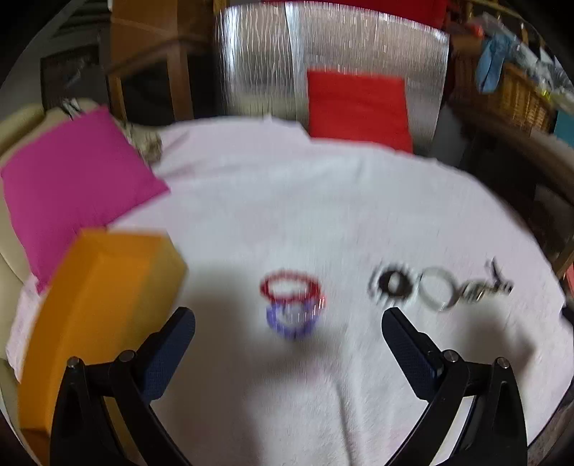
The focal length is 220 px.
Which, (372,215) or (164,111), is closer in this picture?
(372,215)

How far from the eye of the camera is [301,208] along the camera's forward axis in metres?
0.350

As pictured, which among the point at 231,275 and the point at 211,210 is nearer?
the point at 231,275

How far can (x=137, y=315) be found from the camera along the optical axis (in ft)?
0.514

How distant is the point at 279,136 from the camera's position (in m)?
0.523

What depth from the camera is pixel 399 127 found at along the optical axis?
0.648 m

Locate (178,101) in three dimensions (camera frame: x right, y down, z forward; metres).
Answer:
(-0.419, -0.565, 0.644)

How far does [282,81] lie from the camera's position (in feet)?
2.435

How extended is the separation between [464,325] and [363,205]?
249 millimetres

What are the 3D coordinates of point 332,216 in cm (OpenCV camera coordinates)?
(7.0, -4.6, 33.2)

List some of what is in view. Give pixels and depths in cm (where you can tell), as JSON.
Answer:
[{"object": "white cloth", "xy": [323, 201], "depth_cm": 36.4}, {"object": "silver foil panel", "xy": [334, 47]}]

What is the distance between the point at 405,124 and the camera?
654mm

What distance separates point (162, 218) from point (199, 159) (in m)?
0.223

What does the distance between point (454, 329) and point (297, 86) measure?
96.8cm

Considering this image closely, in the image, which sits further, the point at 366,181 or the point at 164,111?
the point at 164,111

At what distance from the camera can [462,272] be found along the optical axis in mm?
243

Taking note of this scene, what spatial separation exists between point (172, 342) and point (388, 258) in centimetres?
26.5

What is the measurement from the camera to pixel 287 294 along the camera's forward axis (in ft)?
0.782
